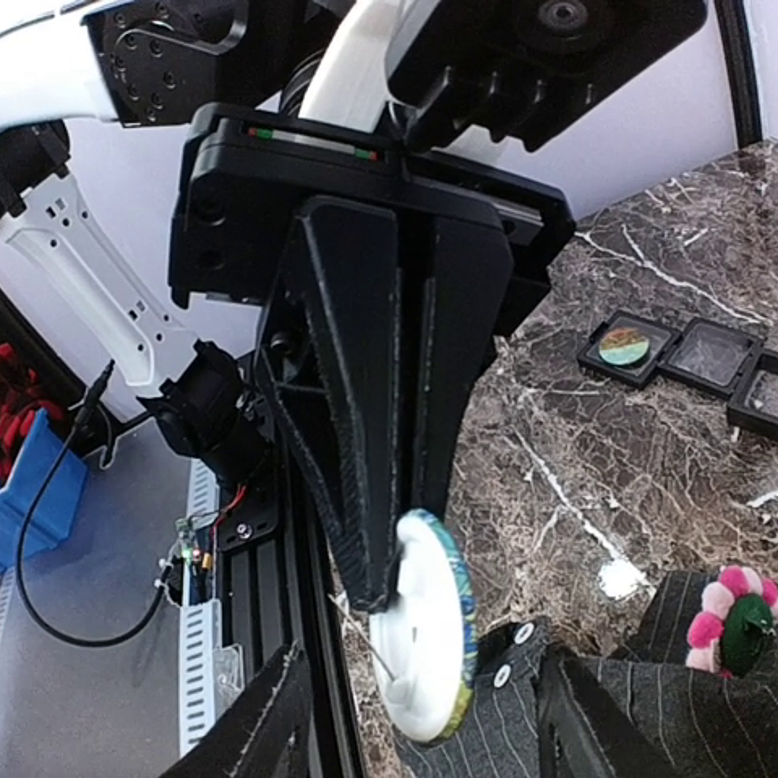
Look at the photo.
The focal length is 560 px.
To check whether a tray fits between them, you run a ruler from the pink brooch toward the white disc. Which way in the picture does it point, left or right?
left
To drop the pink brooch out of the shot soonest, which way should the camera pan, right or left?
left
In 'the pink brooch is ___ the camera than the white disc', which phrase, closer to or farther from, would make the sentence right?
farther from
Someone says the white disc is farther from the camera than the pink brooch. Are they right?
no
